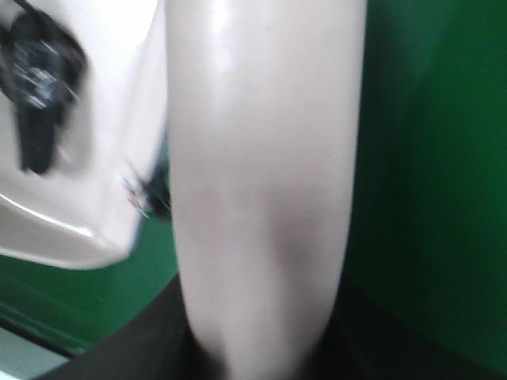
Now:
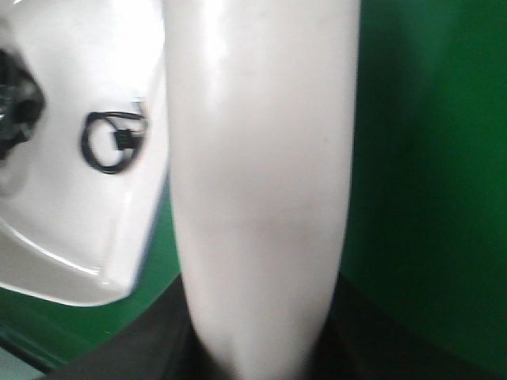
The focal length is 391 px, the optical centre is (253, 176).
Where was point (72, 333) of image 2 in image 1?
[62, 299]
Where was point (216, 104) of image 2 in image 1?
moved
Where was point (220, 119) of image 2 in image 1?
moved
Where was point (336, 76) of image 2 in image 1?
moved
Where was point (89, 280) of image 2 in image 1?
[82, 240]
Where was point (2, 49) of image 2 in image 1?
out of view
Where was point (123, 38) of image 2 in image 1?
out of view
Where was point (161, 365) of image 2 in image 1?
on the gripper
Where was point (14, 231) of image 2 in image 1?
out of view
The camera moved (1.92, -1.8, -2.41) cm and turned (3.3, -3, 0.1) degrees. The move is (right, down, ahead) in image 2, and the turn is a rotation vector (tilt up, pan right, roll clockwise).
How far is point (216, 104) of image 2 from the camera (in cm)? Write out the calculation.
In image 1: it moved, so can't triangulate
Depth ≈ 7.4 cm
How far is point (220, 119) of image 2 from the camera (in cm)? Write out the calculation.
In image 1: it moved, so can't triangulate
Depth ≈ 7.4 cm
